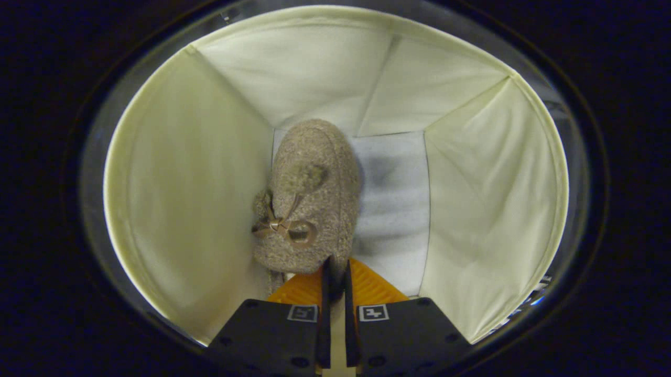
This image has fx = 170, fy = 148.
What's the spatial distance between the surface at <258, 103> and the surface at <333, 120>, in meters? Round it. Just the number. 0.07
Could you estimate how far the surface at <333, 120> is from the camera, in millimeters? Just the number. 136
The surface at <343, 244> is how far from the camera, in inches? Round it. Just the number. 5
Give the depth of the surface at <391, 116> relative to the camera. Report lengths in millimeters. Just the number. 124
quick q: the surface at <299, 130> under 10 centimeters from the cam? Nope
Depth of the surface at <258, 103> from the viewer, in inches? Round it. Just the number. 4
